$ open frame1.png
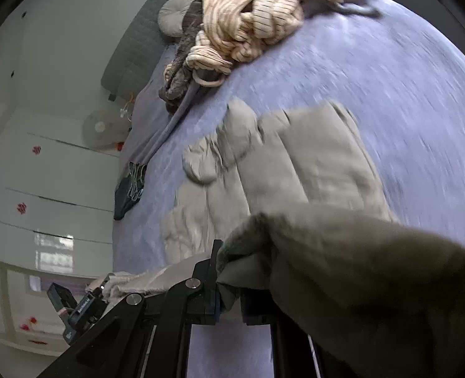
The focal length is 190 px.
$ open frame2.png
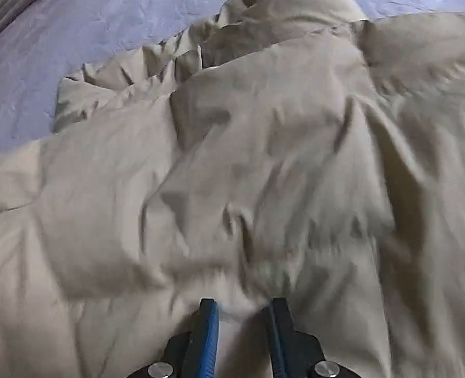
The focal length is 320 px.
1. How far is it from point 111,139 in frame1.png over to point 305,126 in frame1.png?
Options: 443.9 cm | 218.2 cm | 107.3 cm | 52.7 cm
218.2 cm
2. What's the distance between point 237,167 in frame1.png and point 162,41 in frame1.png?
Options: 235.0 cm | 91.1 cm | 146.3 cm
146.3 cm
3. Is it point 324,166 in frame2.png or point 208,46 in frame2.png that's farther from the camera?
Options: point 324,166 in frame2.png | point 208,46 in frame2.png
point 208,46 in frame2.png
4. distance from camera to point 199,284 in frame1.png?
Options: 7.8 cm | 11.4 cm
7.8 cm
